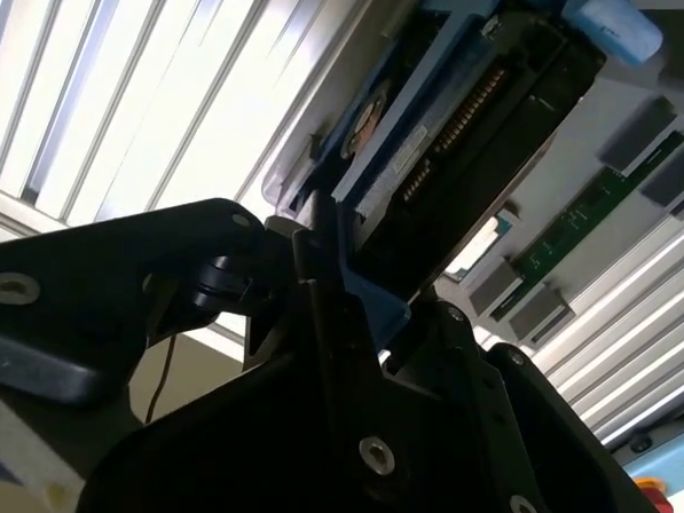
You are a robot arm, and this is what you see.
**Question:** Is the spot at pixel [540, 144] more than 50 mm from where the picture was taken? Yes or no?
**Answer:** Yes

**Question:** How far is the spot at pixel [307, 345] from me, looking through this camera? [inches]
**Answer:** 3 in

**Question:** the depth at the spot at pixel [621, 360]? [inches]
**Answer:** 13 in

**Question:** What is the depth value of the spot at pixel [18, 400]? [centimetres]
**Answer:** 6 cm

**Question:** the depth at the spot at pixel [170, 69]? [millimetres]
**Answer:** 222 mm

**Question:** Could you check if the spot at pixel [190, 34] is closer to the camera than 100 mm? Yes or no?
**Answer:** No

